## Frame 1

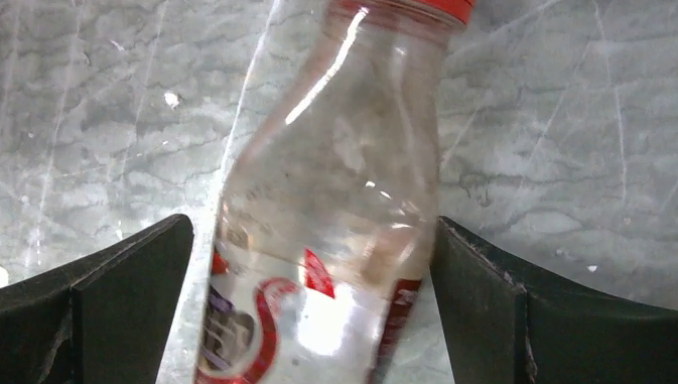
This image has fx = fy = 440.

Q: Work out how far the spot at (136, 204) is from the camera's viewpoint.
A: 0.183 metres
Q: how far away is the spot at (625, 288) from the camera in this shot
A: 0.146 metres
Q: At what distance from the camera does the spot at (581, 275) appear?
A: 0.148 metres
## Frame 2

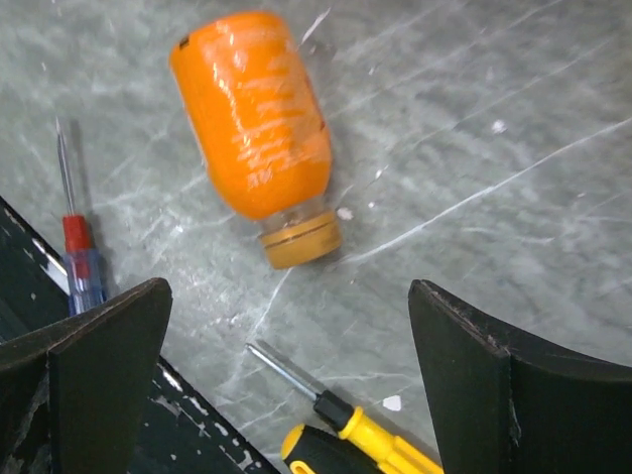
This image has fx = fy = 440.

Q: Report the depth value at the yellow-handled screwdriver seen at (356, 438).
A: 0.223 metres
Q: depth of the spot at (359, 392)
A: 0.241 metres
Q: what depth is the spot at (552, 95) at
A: 0.234 metres
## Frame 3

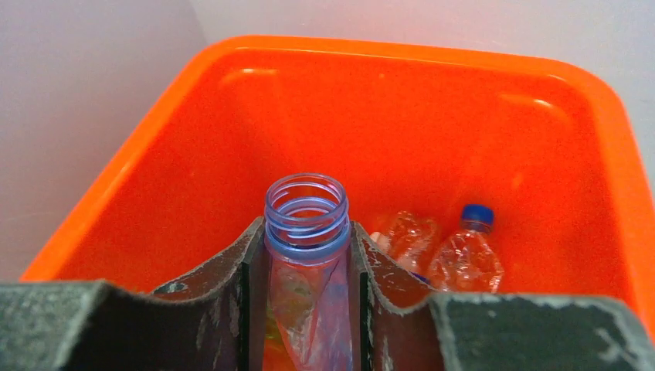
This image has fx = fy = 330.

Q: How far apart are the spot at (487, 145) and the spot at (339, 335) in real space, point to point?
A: 0.214 metres
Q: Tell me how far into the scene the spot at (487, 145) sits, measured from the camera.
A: 0.278 metres
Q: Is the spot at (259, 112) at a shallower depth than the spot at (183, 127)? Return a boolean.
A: false
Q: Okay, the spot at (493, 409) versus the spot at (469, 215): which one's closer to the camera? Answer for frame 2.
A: the spot at (493, 409)
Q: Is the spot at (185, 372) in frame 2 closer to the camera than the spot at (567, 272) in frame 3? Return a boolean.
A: false
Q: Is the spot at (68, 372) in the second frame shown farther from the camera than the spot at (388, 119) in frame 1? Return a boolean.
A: false
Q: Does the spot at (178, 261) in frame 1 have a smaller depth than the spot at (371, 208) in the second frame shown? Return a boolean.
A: true
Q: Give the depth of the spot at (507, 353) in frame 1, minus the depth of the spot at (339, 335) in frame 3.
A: -0.049 metres
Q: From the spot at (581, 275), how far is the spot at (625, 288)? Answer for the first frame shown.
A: 0.014 metres
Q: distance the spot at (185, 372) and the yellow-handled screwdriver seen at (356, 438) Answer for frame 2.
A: 0.104 metres
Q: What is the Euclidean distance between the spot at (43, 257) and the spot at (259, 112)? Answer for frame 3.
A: 0.197 metres
